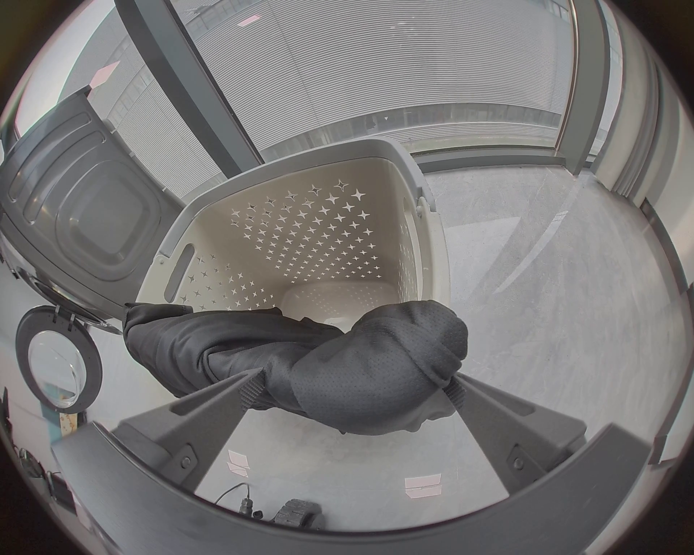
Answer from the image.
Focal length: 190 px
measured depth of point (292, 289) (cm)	52.3
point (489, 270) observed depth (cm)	42.7
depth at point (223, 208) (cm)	29.2
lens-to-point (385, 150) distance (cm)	18.9
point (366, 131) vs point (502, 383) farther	point (366, 131)
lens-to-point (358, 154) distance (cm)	21.3
